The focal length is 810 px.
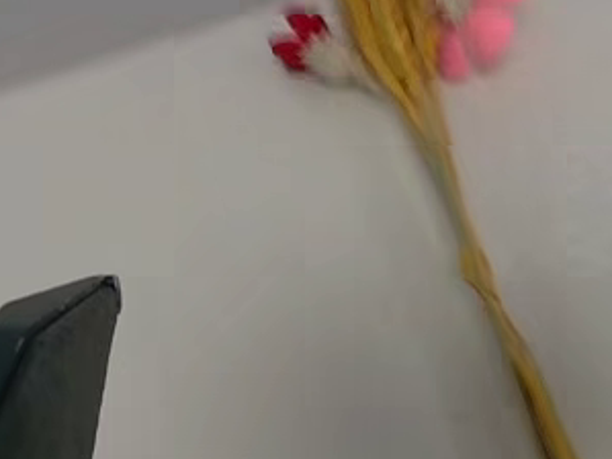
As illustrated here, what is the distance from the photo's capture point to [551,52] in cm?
28.4

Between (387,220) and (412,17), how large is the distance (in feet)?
0.227

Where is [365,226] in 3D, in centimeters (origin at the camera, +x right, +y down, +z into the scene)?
(1.8, -0.1, 25.0)

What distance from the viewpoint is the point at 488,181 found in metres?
0.254

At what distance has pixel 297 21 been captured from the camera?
0.288 meters

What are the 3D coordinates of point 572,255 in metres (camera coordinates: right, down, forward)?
(0.076, 0.007, 0.232)

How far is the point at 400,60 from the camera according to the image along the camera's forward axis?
0.263 metres

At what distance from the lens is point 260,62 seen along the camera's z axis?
30.3 centimetres

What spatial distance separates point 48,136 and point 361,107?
0.382ft

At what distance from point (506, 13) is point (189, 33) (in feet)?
0.410

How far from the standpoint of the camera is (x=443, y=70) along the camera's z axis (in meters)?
0.276

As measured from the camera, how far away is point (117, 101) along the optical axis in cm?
30.5

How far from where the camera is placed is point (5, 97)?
31.8 cm

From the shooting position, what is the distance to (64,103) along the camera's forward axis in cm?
30.9

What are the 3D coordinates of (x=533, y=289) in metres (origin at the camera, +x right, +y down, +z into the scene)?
(0.064, 0.017, 0.227)
